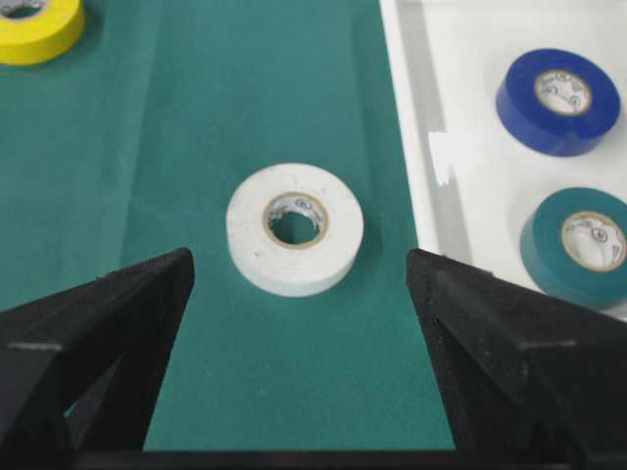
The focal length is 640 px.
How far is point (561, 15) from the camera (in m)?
0.456
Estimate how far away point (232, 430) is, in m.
0.308
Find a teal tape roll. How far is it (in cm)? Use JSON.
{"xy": [573, 247], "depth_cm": 35.3}
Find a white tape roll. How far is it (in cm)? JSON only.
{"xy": [286, 269], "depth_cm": 33.2}
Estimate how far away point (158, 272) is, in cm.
13.0
